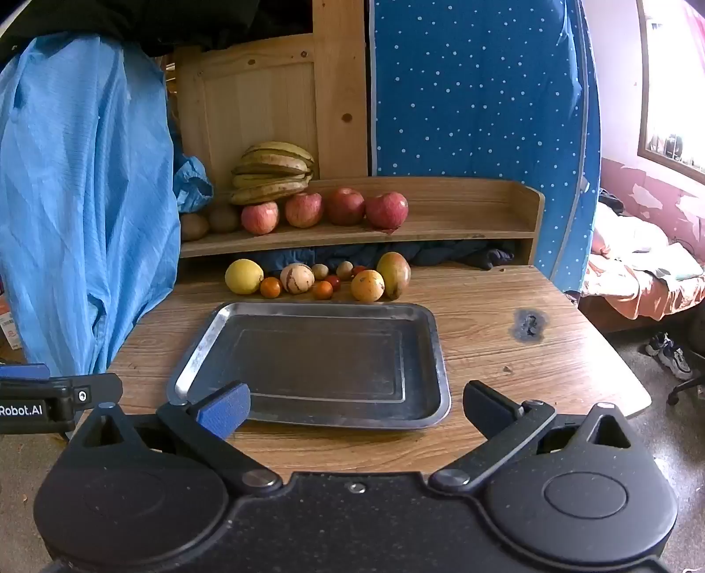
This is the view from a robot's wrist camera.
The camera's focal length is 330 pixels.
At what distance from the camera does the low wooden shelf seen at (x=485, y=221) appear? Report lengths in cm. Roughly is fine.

Around 56 cm.

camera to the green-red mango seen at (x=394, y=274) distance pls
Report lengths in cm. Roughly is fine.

Maybe 47 cm.

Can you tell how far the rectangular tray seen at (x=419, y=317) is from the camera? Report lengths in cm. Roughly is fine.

The depth is 43 cm.

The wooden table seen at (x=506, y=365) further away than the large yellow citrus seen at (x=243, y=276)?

no

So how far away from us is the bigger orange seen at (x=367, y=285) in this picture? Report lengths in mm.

Looks like 458 mm.

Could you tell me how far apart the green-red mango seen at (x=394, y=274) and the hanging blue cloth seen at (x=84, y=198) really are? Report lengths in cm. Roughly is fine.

Somewhere around 45 cm.

